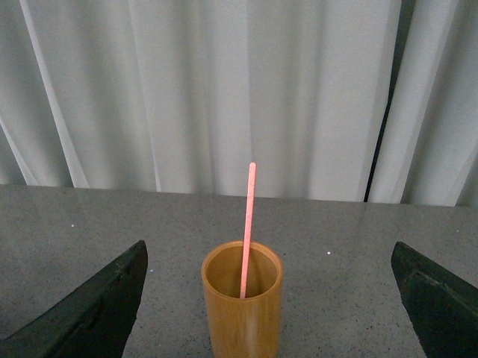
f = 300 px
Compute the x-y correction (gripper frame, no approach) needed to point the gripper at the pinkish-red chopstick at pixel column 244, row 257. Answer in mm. Move the gripper 3 millimetres left and 155 millimetres down.
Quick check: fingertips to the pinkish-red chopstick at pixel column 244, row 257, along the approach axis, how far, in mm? 155 millimetres along the approach axis.
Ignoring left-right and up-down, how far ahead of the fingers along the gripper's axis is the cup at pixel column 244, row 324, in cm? Looks like 9.5 centimetres.
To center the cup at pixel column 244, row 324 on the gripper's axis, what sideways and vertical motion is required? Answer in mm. The alignment correction needed for the cup at pixel column 244, row 324 in the gripper's frame is 4 millimetres left and 181 millimetres down.
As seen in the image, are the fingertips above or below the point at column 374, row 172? In the image, the fingertips are below the point at column 374, row 172.
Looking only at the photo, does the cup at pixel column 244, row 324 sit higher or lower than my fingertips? The cup at pixel column 244, row 324 is lower in the photo.
